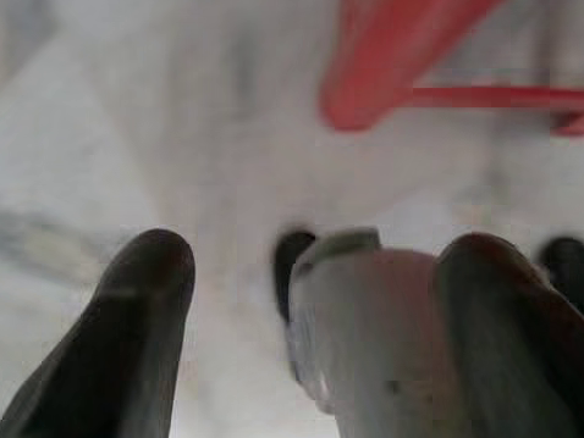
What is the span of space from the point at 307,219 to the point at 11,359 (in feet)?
1.38

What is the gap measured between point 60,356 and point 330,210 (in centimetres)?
56.1

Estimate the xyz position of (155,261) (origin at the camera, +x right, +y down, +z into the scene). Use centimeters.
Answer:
(-2.4, 0.8, 8.7)

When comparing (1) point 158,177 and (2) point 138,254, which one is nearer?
(2) point 138,254

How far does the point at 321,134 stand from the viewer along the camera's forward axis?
2.013 feet

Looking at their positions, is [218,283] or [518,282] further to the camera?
[218,283]

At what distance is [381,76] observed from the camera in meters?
0.43

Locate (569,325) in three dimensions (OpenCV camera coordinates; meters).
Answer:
(0.039, 0.015, 0.069)

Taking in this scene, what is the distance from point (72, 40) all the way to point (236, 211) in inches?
11.47

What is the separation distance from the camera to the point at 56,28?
1.991 feet

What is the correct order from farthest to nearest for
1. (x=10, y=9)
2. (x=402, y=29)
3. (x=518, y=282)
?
(x=10, y=9), (x=402, y=29), (x=518, y=282)

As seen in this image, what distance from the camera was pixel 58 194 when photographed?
0.61m

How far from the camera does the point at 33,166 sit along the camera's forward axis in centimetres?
60.9

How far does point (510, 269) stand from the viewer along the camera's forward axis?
8.4cm

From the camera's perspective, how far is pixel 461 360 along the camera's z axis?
0.292 feet

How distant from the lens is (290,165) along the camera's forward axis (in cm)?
61.4

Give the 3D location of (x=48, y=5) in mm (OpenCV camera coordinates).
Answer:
(-300, -262, 606)

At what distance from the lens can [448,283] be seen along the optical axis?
0.09 meters

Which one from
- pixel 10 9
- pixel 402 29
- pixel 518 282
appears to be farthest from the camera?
pixel 10 9

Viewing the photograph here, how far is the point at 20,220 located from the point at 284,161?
0.34m

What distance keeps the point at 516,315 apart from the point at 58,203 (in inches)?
24.82

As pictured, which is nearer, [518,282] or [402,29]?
[518,282]

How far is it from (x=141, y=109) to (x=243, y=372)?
35.6cm
